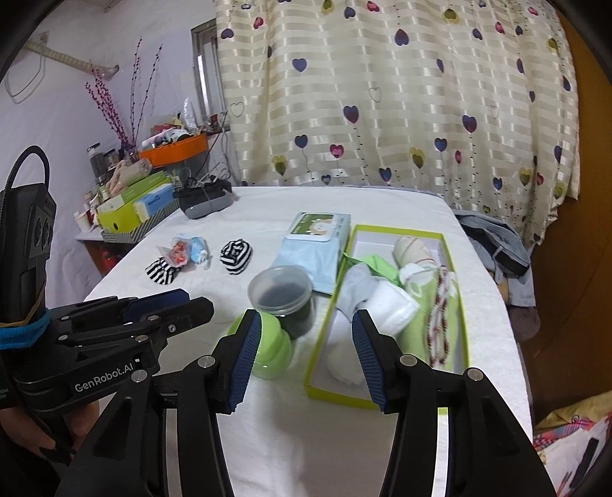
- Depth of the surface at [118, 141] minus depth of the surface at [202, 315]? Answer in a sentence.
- The depth gap between the surface at [202, 315] and the farther surface at [118, 141] is 74.6 centimetres.
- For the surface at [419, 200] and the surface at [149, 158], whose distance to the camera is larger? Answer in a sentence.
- Of the pair the surface at [419, 200] and the surface at [149, 158], the one farther out is the surface at [149, 158].
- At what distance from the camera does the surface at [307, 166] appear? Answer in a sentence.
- Measured from the camera, the surface at [307, 166] is 75.6 centimetres away.
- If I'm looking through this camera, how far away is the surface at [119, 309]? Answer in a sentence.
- From where the picture was taken, the surface at [119, 309] is about 13.5 centimetres away.
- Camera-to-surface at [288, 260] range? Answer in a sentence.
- From the viewpoint of this photo, the surface at [288, 260] is 29.4 centimetres away.
